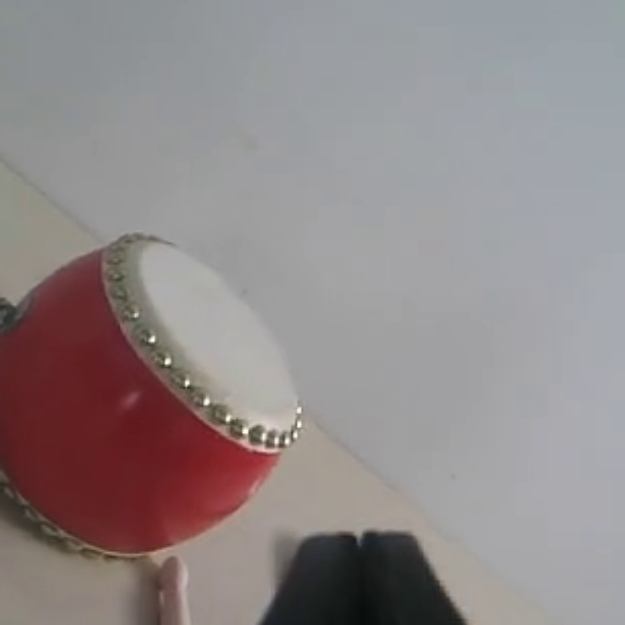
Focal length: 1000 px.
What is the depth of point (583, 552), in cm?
89.2
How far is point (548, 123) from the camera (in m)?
0.674
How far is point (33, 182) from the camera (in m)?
0.659
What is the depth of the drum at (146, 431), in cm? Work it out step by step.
Real size ~ 13.2 cm
Opposite edges: (62, 267), (199, 534)
Size in pixels = sqrt((199 - 62)**2 + (534 - 267)**2) = 300 px
Depth = focal length * real size / size in pixels = 1000 * 13.2 / 300 = 44.0 cm
